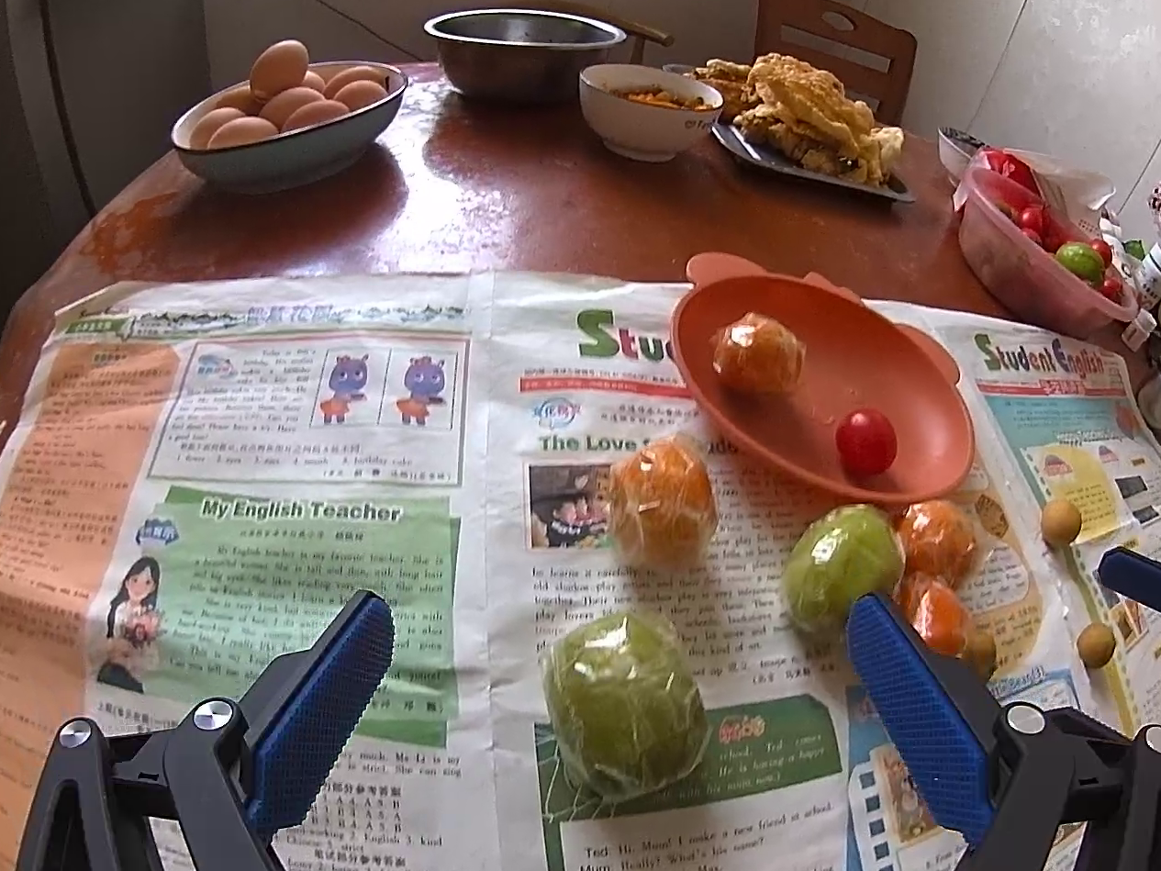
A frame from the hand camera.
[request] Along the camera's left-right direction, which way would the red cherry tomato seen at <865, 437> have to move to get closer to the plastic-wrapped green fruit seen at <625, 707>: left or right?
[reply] Left
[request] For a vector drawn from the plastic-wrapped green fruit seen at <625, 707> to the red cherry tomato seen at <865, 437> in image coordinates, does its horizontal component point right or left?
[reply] Right
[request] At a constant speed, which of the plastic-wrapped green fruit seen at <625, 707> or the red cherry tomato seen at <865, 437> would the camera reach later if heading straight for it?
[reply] The red cherry tomato
